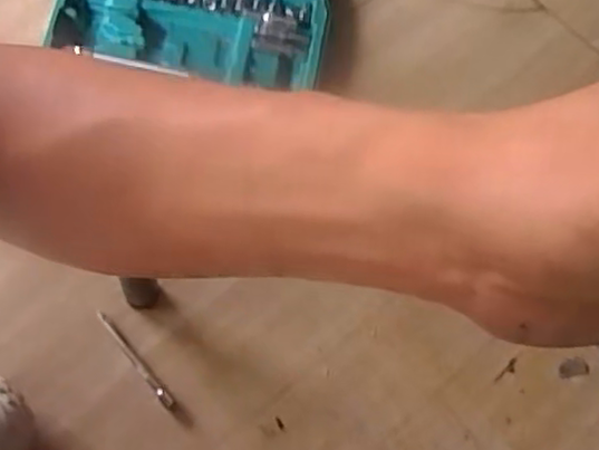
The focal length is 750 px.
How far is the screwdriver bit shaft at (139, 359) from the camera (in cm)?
59.9
